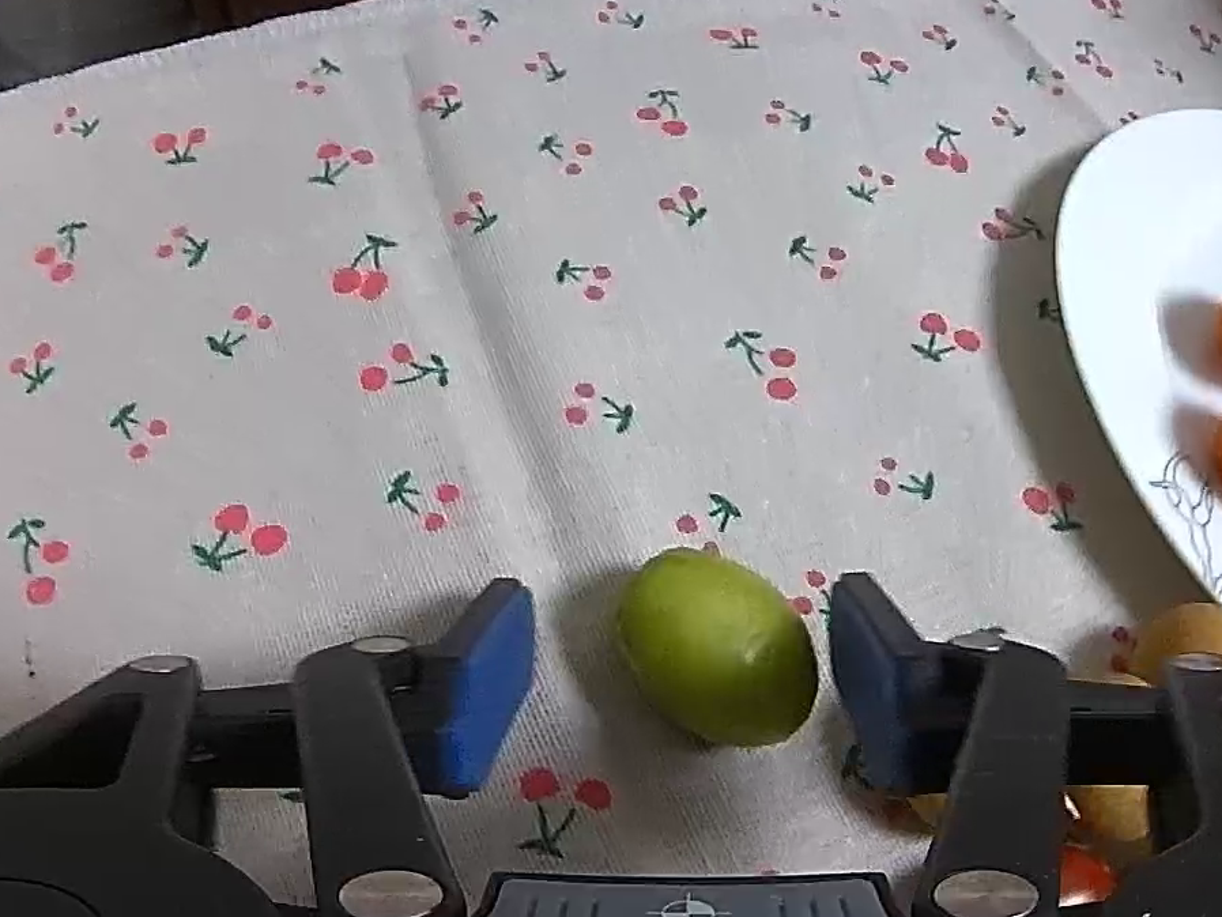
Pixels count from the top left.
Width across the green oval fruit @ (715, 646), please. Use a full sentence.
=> The green oval fruit @ (715, 646) is approximately 36 mm in width.
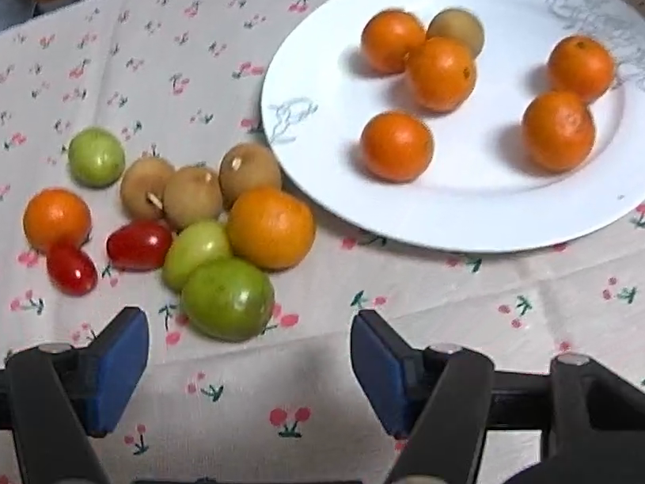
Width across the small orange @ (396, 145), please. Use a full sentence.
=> The small orange @ (396, 145) is approximately 30 mm in width.
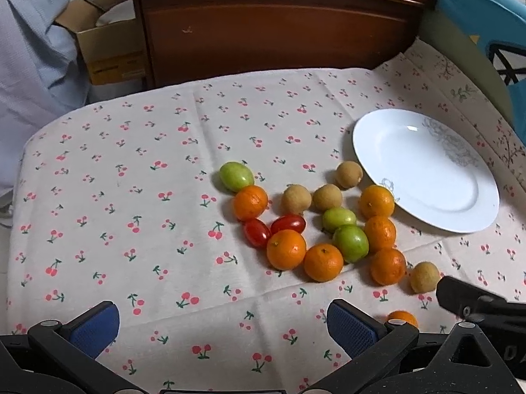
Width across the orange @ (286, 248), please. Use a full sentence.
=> The orange @ (286, 248) is approximately 31 mm in width.
